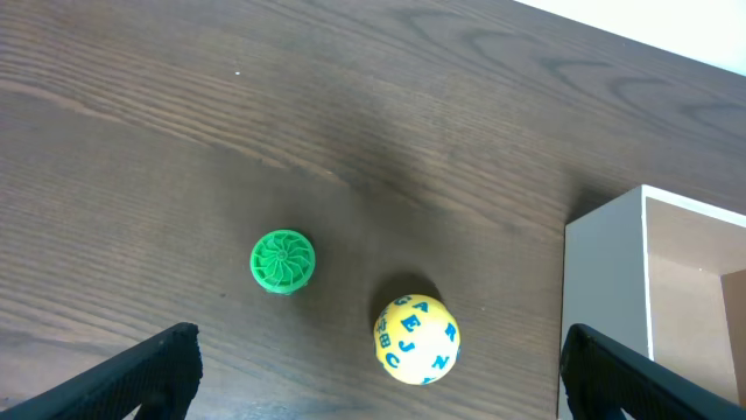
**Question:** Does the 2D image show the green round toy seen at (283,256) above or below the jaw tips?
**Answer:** Above

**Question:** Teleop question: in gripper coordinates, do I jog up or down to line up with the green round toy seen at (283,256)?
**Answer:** Down

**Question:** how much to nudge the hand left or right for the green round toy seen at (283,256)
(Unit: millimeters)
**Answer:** 75 mm to the left

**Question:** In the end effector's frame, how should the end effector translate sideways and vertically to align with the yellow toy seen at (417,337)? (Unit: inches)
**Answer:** 1.2 in to the right, 4.9 in down

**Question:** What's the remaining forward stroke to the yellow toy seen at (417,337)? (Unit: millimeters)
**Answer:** Approximately 128 mm

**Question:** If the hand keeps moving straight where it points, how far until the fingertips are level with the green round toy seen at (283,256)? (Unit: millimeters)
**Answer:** Approximately 190 mm

